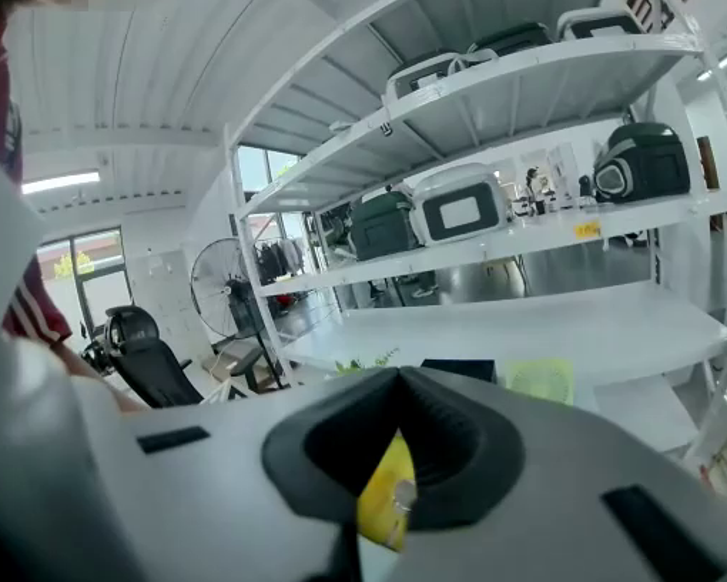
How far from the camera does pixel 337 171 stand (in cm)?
85.0

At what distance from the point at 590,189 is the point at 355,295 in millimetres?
4246

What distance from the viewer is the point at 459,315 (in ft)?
3.394

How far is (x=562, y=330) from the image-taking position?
599 mm

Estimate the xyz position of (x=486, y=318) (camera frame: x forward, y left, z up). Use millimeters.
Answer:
(908, -570, -144)

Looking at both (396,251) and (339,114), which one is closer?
(396,251)

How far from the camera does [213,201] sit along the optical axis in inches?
145.79

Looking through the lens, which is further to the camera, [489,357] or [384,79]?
[384,79]

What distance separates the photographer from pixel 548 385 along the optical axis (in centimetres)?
31.3

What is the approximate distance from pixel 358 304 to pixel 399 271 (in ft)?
6.336

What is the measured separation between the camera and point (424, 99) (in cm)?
39.6

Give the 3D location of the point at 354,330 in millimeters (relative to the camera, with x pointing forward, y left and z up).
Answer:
(1260, 55, -228)

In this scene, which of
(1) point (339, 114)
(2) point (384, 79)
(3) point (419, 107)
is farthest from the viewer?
(1) point (339, 114)

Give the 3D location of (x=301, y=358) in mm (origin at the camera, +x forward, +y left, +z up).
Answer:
(1098, 319, -348)

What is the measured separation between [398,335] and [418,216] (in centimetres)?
59.3

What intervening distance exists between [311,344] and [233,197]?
0.914 metres

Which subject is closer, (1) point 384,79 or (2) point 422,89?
(2) point 422,89

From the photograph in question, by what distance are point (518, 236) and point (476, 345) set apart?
49.2cm

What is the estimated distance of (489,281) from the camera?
2578 mm

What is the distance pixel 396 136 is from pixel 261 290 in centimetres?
98.0

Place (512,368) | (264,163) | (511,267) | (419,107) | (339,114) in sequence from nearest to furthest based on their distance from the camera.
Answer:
1. (512,368)
2. (419,107)
3. (339,114)
4. (511,267)
5. (264,163)

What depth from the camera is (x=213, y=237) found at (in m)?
3.735

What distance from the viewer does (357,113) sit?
3.305 feet
